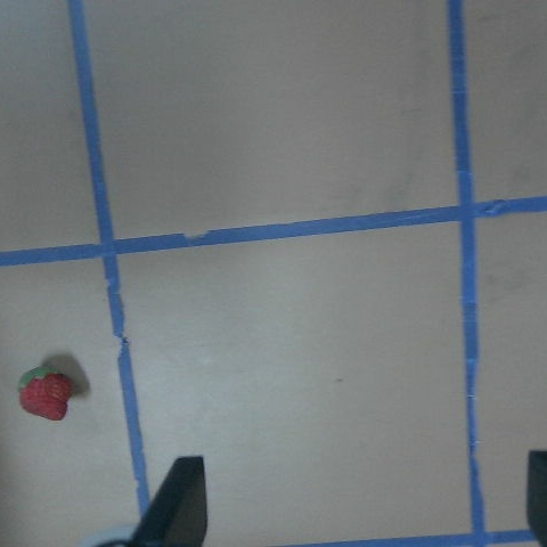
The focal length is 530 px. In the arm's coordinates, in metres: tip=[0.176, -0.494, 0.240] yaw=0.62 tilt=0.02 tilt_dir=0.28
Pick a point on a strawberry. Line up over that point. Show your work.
Strawberry: at (46, 390)
Spot straight below the gripper: (336, 322)
Error right in the picture ≈ -0.201 m
Error up in the picture ≈ -0.041 m
Picture right, in the arm's axes = (cos(yaw), sin(yaw)) = (cos(0.62), sin(0.62)) = (0.814, 0.581)
Picture up, in the arm's axes = (-sin(yaw), cos(yaw)) = (-0.581, 0.814)
Move = error right * picture right + error up * picture up = -0.201 * (0.814, 0.581) + (-0.041) * (-0.581, 0.814) = (-0.140, -0.150) m
New position = tip + move = (0.176, -0.494) + (-0.140, -0.150) = (0.036, -0.644) m
Distance to move = sqrt((-0.140)^2 + (-0.150)^2) = 0.205 m
Lined up before moving (within 0.02 m)? 0.205 >= 0.02, so no
